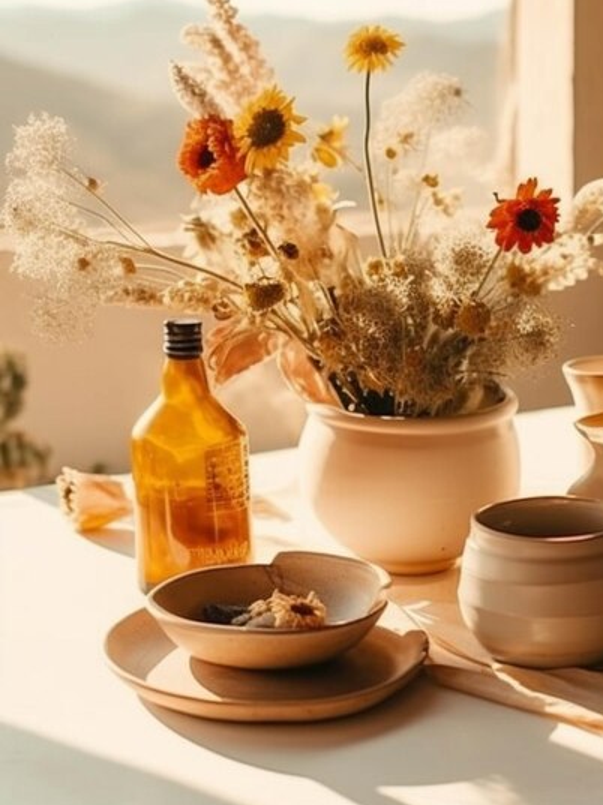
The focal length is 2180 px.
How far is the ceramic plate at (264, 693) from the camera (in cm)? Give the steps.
Edges: (102, 645), (422, 667)
True size ≈ 19.3 cm
Size in the image = √((422 - 102)² + (667 - 645)²) = 321 px
Distance from the camera = focal length × true size / size in the image = 2180 × 19.3 / 321 = 131.1 cm
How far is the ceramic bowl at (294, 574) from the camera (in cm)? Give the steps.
Edges: (157, 623), (388, 576)
True size ≈ 14.6 cm
Size in the image = √((388 - 157)² + (623 - 576)²) = 236 px
Distance from the camera = focal length × true size / size in the image = 2180 × 14.6 / 236 = 134.9 cm
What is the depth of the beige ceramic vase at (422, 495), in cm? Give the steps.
Edges: (300, 483), (520, 483)
True size ≈ 15.1 cm
Size in the image = 520 - 300 = 220 px
Distance from the camera = focal length × true size / size in the image = 2180 × 15.1 / 220 = 149.6 cm
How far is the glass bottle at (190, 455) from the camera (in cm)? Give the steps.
Edges: (181, 320), (197, 569)
True size ≈ 17.0 cm
Size in the image = √((197 - 181)² + (569 - 320)²) = 250 px
Distance from the camera = focal length × true size / size in the image = 2180 × 17.0 / 250 = 148.2 cm
